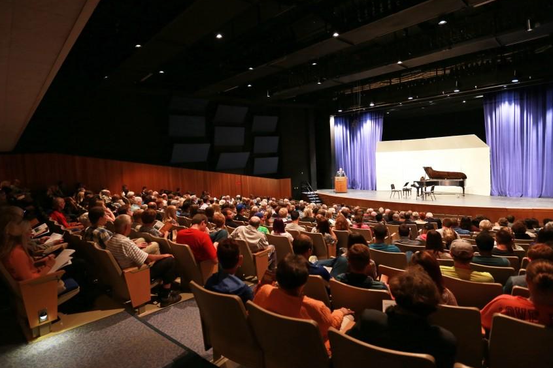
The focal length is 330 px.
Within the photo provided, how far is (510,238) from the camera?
167 inches

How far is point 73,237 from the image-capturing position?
4433mm

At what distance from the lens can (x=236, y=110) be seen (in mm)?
15359

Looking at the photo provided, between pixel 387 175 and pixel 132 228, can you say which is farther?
pixel 387 175

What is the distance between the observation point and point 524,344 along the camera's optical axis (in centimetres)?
186

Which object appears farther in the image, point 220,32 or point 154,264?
point 220,32

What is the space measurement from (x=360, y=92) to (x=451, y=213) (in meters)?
6.91

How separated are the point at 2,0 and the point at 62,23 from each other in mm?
524

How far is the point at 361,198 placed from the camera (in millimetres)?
14931

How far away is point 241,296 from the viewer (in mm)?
2449

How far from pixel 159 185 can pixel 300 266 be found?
11733 mm

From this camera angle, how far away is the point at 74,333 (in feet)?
10.4

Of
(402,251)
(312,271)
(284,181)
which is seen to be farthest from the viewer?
(284,181)

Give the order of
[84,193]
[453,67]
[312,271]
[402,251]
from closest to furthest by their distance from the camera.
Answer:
[312,271], [402,251], [84,193], [453,67]

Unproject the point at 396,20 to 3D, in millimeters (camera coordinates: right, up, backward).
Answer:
(2625, 3606, -7258)

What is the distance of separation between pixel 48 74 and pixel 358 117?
1669 centimetres

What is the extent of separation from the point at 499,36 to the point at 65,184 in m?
13.1

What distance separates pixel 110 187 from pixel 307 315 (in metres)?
11.3

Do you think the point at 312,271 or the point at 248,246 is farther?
the point at 248,246

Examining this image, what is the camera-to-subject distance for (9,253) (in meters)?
2.98

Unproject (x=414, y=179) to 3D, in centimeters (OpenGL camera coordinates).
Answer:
(712, 26, -1730)

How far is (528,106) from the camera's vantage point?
1321 cm

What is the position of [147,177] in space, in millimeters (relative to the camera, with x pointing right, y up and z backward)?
(-5019, 265, -12361)
